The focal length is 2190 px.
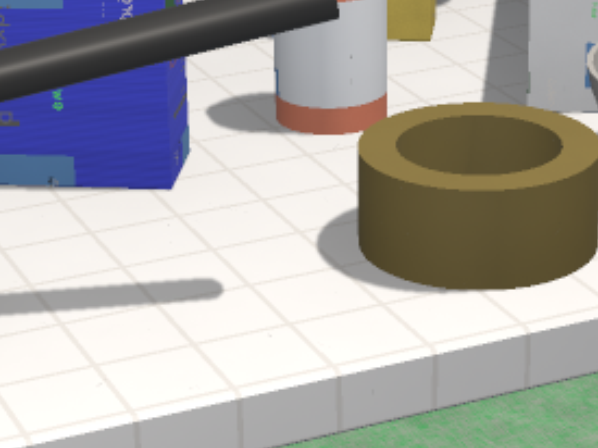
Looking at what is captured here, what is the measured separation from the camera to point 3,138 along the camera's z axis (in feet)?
3.567

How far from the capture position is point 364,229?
39.46 inches

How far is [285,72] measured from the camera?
1151 mm

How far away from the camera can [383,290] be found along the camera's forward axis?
38.33 inches
